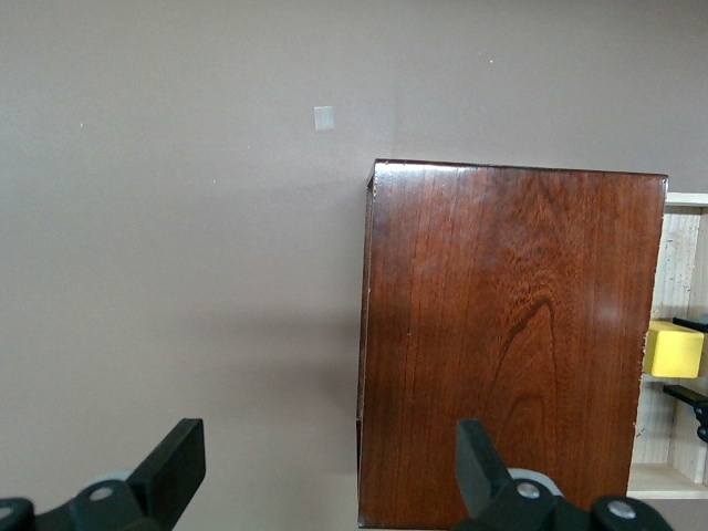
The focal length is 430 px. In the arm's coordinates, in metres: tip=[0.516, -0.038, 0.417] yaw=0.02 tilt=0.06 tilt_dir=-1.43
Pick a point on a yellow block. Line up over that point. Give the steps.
Yellow block: at (675, 347)
Where the gripper would land: (347, 269)
Error right in the picture ~ 0.332 m
Error up in the picture ~ -0.063 m
Picture right, in the arm's axes = (cos(yaw), sin(yaw)) = (cos(0.02), sin(0.02)) = (1.000, 0.020)
Picture up, in the arm's axes = (-sin(yaw), cos(yaw)) = (-0.020, 1.000)
Move = error right * picture right + error up * picture up = 0.332 * (1.000, 0.020) + (-0.063) * (-0.020, 1.000) = (0.333, -0.056) m
New position = tip + move = (0.516, -0.038) + (0.333, -0.056) = (0.849, -0.094) m
Length of the move = sqrt(0.333**2 + (-0.056)**2) = 0.338 m
Lined up before the move (within 0.02 m)? 0.338 >= 0.02, so no
